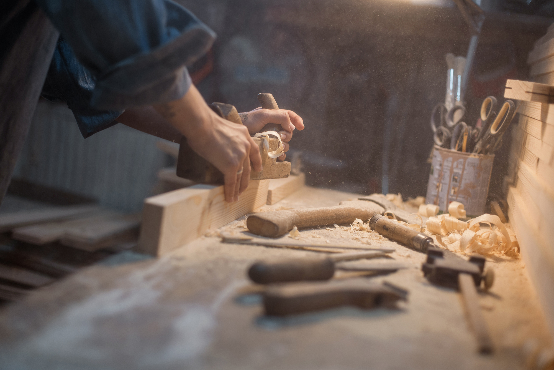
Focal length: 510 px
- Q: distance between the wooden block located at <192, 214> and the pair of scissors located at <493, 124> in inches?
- Approx. 25.8 inches
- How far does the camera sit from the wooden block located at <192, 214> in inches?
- Approx. 29.6 inches
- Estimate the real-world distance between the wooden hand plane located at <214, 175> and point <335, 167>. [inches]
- Approx. 23.7 inches
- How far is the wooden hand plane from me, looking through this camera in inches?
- Approx. 32.8 inches
